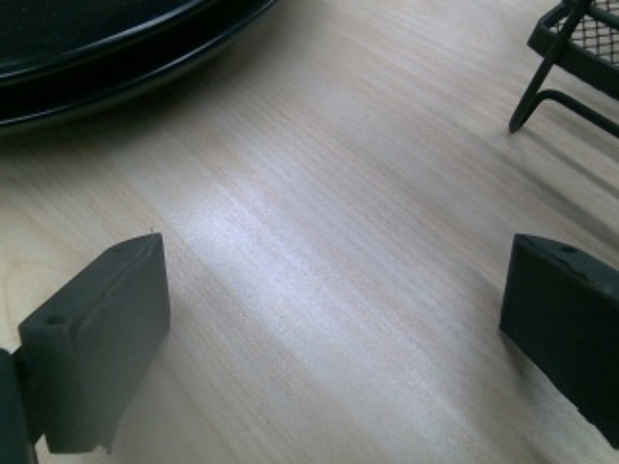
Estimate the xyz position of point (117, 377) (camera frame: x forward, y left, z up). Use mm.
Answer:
(67, 31, -24)

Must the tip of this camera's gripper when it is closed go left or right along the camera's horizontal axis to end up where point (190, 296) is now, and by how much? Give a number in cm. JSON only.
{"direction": "left", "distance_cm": 3.5}

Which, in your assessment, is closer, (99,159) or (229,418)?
(229,418)

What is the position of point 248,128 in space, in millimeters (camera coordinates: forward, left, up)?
(131, 19, 32)

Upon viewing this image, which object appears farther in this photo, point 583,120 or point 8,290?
point 583,120

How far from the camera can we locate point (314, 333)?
0.330ft

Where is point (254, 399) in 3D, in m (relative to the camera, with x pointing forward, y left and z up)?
(0.093, 0.012, -0.037)

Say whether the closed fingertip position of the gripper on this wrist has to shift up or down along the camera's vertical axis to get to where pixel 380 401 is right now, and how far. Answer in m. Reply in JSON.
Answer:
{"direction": "down", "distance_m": 0.031}

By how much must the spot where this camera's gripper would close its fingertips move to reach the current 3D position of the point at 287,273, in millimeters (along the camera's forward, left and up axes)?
(-5, 11, -4)

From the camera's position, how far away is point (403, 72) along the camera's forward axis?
144 millimetres

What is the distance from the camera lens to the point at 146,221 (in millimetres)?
114

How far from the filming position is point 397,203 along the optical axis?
0.12 metres

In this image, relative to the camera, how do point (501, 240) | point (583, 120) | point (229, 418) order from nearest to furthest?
point (229, 418), point (501, 240), point (583, 120)

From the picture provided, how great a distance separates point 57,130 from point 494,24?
15.7cm

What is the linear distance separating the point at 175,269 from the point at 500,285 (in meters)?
0.08

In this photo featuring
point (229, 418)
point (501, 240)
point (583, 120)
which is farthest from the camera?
point (583, 120)

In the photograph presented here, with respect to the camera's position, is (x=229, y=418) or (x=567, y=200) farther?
(x=567, y=200)

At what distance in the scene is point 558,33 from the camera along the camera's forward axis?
100 mm

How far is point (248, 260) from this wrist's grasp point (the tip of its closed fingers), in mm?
22

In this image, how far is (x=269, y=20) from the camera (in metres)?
0.16

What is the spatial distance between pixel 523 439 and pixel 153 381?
0.08 m

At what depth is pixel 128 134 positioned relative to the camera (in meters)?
0.13

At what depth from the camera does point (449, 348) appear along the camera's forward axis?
0.10 metres

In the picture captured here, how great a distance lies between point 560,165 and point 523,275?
0.195 feet

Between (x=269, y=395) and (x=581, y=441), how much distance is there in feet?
0.22

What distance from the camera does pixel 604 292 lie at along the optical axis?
0.07m

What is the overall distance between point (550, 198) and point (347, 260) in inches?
2.41
